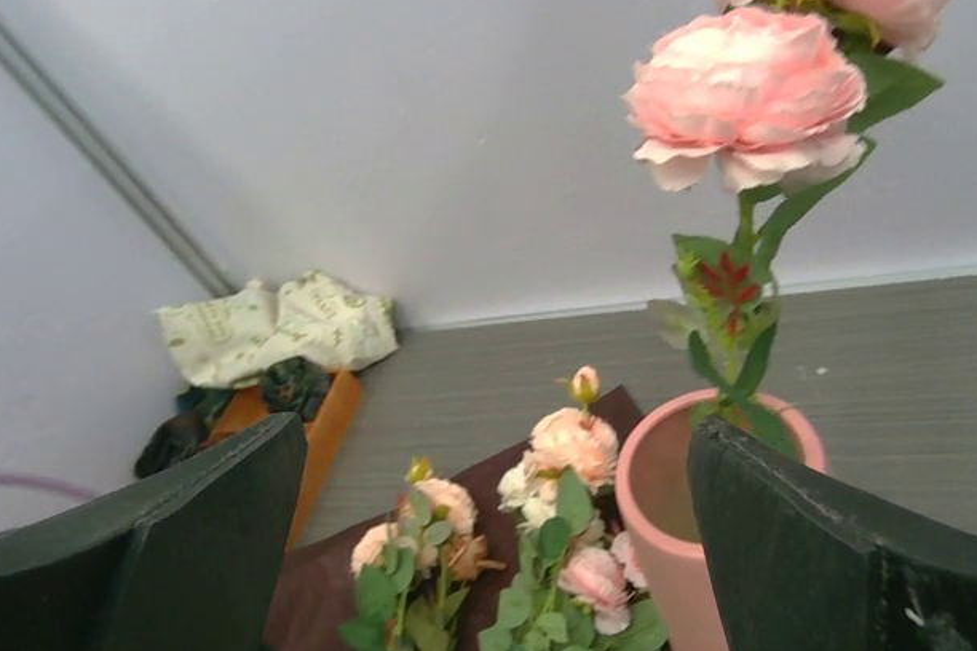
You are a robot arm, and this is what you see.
Input: Suppose a lens blur is added that grows stronger with distance from the camera. Which of the salmon-pink vase located at <650, 481> or the peach rose located at <744, 94> would be more blurred?
A. the salmon-pink vase B. the peach rose
Output: A.
Input: If a loop walks image rows from top to bottom, which of the peach rose located at <744, 94> or the salmon-pink vase located at <650, 481> does it hit last?
A. the salmon-pink vase B. the peach rose
Output: A.
Input: Would it be accurate to say the salmon-pink vase located at <650, 481> is farther from the camera than the peach rose located at <744, 94>?
A. no B. yes
Output: B.
Input: Moving the salmon-pink vase located at <650, 481> the least distance sideways to touch a side border, which border, left or right, would it touch?
A. left B. right
Output: B.
